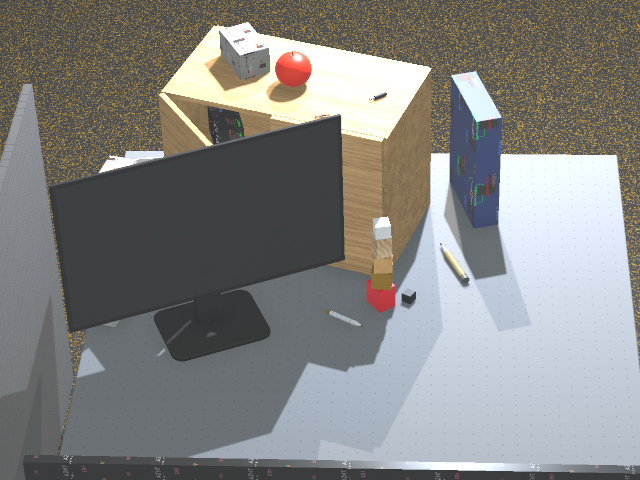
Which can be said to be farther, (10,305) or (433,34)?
(433,34)

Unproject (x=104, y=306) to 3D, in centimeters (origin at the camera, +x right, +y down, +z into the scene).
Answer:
(-44.5, 13.7, 412.0)

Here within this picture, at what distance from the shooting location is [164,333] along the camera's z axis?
13.912 ft

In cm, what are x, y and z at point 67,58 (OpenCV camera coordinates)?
(-82.1, -59.0, 647.9)

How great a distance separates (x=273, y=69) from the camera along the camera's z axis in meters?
4.370

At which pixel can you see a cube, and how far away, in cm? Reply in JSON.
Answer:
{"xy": [381, 228], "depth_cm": 416.1}

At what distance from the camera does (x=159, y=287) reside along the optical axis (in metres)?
4.145

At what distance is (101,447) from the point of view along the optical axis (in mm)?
3989

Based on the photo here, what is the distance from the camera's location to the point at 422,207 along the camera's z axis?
4.531m

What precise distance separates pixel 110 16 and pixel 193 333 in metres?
2.648

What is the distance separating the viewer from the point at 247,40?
14.254ft

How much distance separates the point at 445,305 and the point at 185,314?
561 mm

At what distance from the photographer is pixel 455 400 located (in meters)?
4.068

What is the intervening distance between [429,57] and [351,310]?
7.451 ft

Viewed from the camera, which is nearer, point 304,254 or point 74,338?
point 304,254

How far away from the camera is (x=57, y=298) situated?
5033 mm

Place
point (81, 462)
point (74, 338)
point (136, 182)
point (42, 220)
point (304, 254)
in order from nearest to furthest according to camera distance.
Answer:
point (81, 462)
point (136, 182)
point (304, 254)
point (42, 220)
point (74, 338)

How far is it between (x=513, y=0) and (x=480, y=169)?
2384mm
